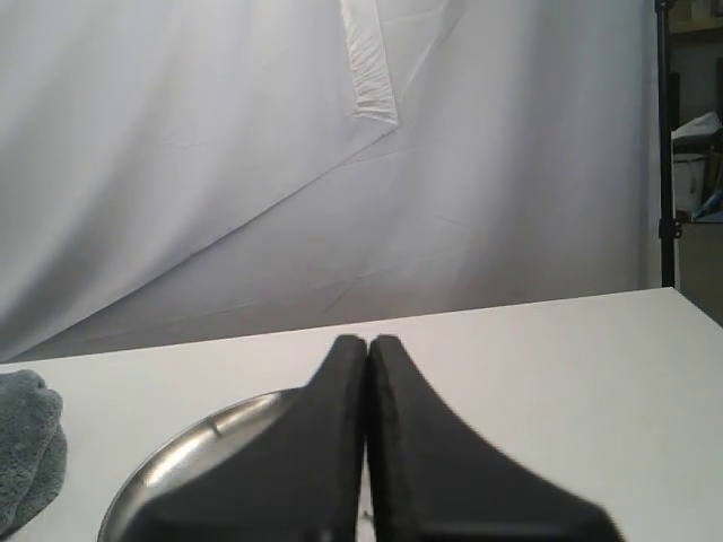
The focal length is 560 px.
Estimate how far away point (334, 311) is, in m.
1.235
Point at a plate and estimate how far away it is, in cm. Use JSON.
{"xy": [191, 451], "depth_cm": 49.7}
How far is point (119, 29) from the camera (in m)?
1.046
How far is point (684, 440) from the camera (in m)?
0.431
